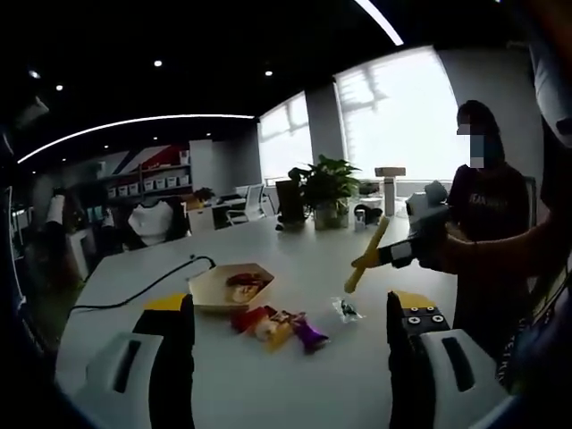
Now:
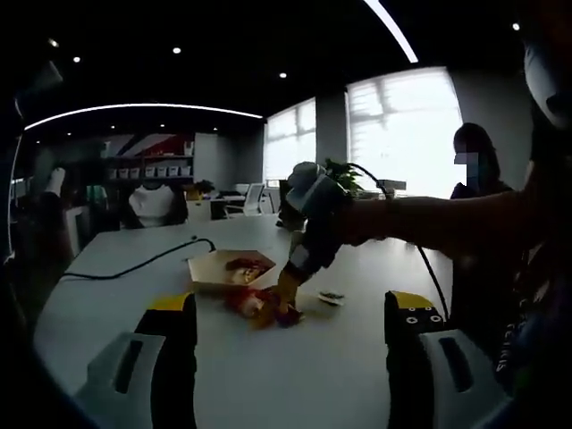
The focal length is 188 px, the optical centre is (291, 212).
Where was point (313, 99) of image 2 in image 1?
[302, 93]
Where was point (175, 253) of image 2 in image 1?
[176, 274]
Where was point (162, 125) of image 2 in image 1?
[155, 138]
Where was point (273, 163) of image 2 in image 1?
[269, 161]
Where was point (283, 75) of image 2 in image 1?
[269, 73]
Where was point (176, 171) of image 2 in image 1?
[175, 181]
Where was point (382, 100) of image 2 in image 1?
[371, 86]
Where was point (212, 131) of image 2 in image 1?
[206, 137]
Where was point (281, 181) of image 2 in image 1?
[277, 183]
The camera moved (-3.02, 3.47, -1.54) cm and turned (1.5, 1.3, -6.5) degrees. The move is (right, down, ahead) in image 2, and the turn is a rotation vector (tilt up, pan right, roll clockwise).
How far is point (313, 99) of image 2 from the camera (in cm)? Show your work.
Match in image 1: (302, 93)
Lens distortion: too large to triangulate
Estimated depth ≈ 296.5 cm
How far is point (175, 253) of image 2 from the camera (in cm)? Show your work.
Match in image 1: (176, 274)
Lens distortion: too large to triangulate
Estimated depth ≈ 50.9 cm
